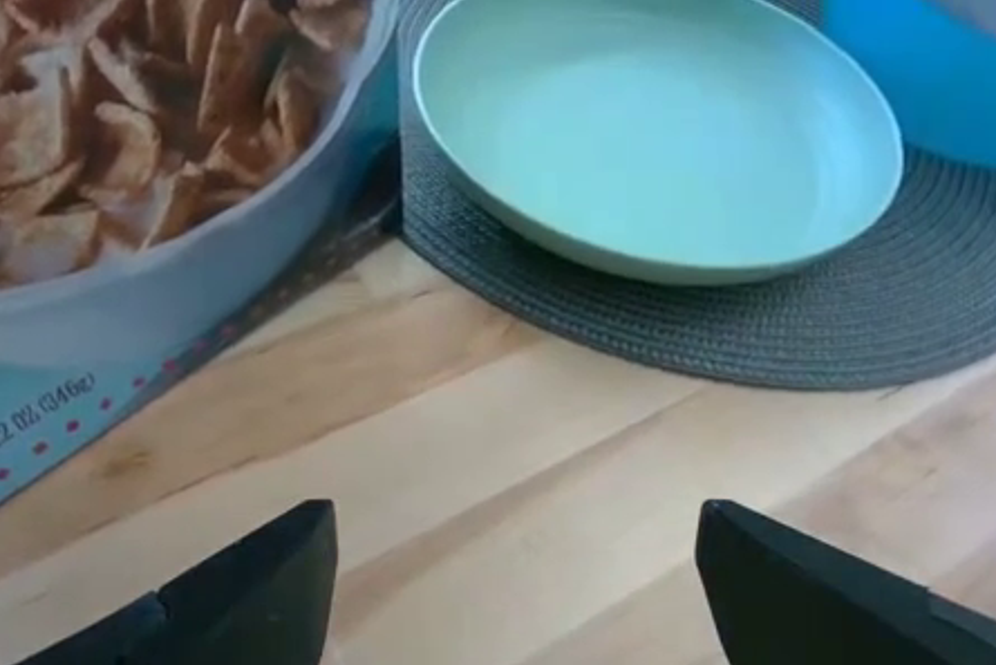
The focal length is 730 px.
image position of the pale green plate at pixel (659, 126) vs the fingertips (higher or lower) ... higher
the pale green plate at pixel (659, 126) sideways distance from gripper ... right by 8 centimeters
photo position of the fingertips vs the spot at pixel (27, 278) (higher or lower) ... lower
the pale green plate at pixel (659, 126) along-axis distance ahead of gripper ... 24 centimeters
